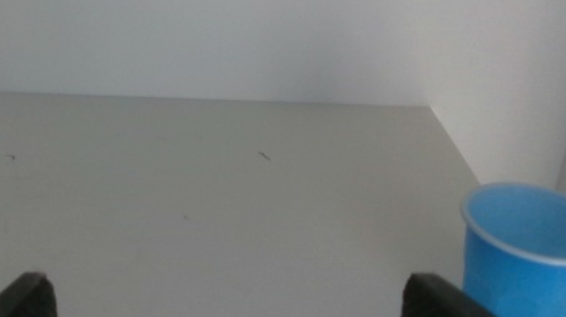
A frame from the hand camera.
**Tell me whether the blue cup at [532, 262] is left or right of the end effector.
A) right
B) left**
A

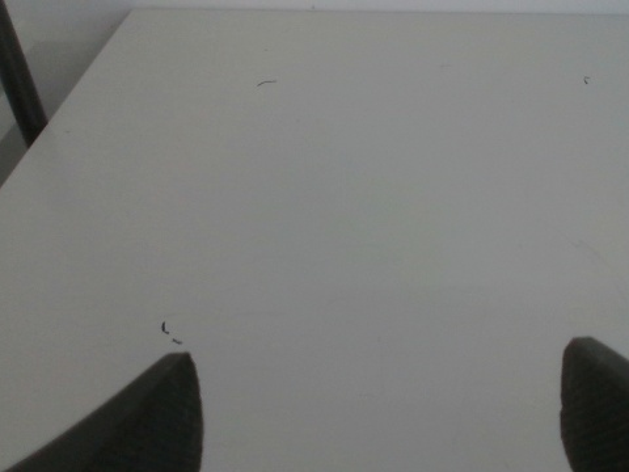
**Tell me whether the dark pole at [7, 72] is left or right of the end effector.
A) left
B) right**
A

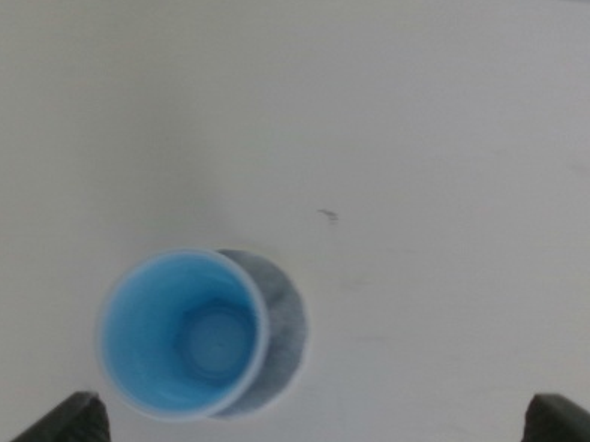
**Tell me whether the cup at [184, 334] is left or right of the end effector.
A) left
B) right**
A

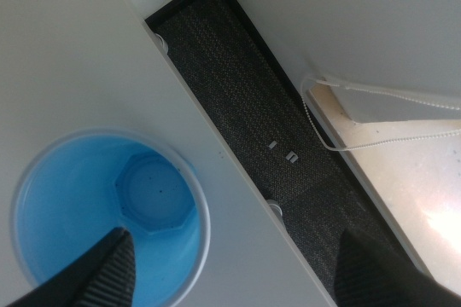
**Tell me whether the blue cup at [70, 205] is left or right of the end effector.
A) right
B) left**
B

